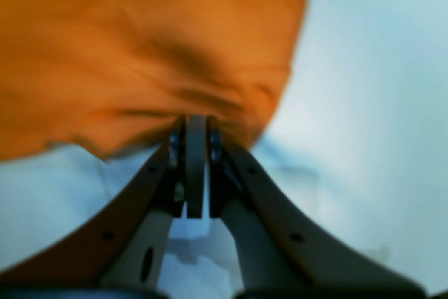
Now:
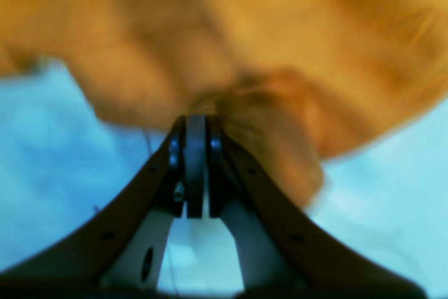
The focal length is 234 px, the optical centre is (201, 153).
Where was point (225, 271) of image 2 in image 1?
[172, 286]
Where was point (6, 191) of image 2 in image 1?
[22, 242]
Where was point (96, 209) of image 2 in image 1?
hidden
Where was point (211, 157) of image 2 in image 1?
on the gripper
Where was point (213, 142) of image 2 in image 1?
on the gripper
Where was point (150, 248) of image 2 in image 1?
on the gripper
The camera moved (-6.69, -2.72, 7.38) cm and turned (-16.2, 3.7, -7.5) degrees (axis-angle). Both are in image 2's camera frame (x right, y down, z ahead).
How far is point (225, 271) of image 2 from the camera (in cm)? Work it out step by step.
Same point in image 1: (172, 286)
Lens distortion: small
Without the rotation = (172, 286) rotated by (16.2, -3.7, 7.5) degrees = (149, 205)
Parallax in x = 149 - 225 = -76 px
Pixels from centre = 149 - 201 = -52 px
Depth = (focal length · move right - pixels from centre · move ahead) / parallax = (234 · (-6.69) - (-52) · 7.38) / (-76) = (-1565.46 - (-383.76)) / (-76) = -1181.7 / (-76) = 15.5 cm
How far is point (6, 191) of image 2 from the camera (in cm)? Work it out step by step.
Same point in image 1: (22, 242)
Lens distortion: small
Without the rotation = (22, 242) rotated by (16.2, -3.7, 7.5) degrees = (1, 150)
Parallax in y = 150 - 191 = -41 px
Pixels from centre = 150 - 153 = -3 px
Depth = (focal length · move down - pixels from centre · move ahead) / parallax = (234 · (-2.72) - (-3) · 7.38) / (-41) = (-636.48 - (-22.14)) / (-41) = -614.34 / (-41) = 15.0 cm
